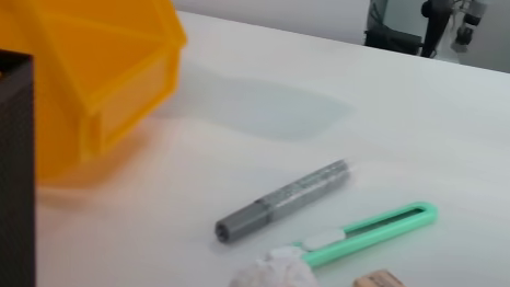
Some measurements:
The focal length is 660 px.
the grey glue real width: 0.015 metres
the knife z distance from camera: 0.358 metres
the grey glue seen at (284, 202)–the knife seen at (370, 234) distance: 0.052 metres
